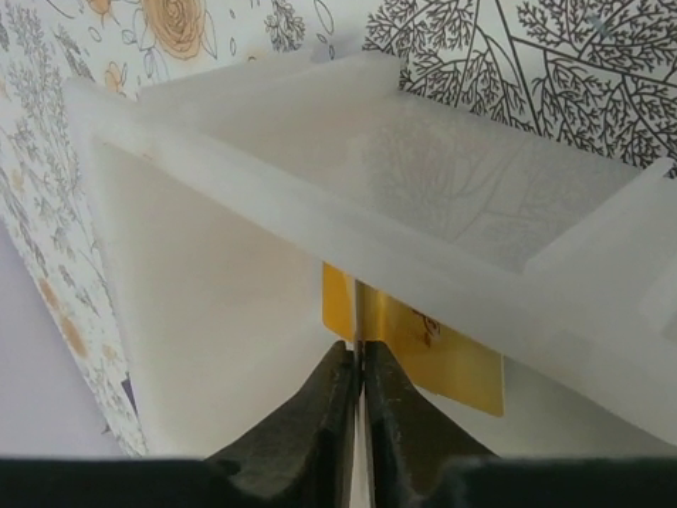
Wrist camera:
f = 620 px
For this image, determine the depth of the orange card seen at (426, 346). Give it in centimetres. 19.0 centimetres
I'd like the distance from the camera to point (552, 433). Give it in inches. 6.9 inches
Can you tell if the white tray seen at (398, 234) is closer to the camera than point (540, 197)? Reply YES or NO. YES
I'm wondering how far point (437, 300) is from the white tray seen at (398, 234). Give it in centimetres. 1.1 centimetres
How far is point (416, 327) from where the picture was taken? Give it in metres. 0.191 metres
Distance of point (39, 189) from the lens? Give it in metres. 0.422 metres
